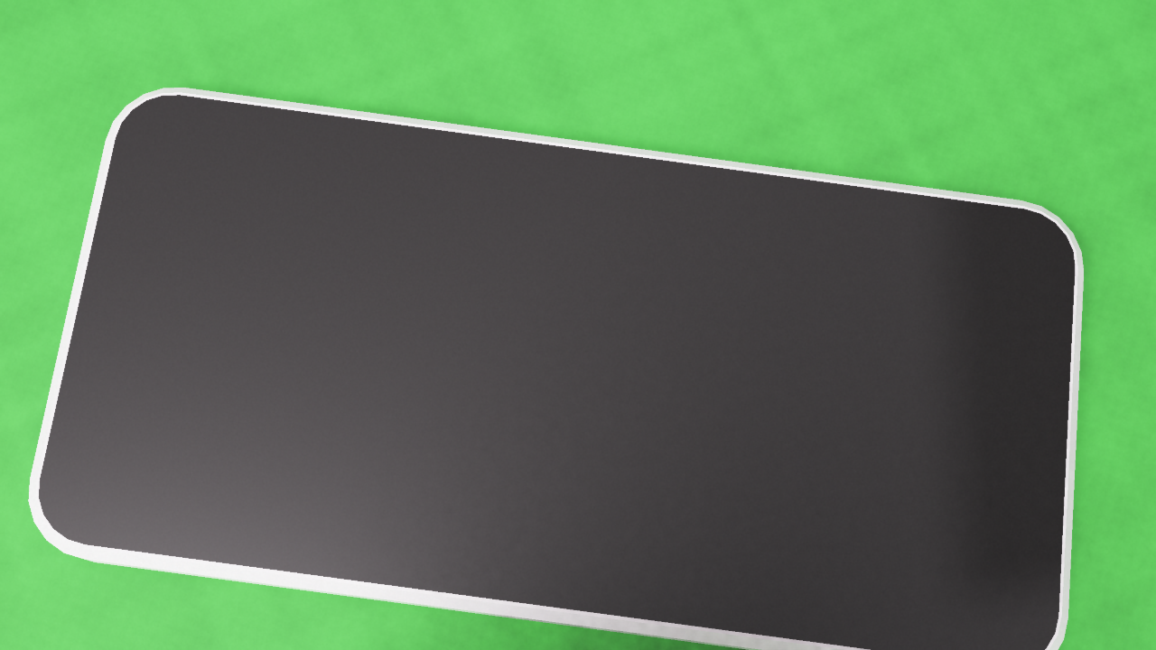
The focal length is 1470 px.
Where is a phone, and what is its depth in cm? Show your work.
Pixel: (566, 382)
Endpoints: (67, 315), (1075, 450)
Apparent span = √((1075 − 67)² + (450 − 315)²) = 1017 px
Physical span ≈ 15.5 cm
Distance from the camera = focal length × physical span ÷ apparent span = 1470 × 15.5 ÷ 1017 = 22.4 cm
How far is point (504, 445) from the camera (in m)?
0.22
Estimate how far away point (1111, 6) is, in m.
0.25
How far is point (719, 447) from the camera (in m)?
0.22
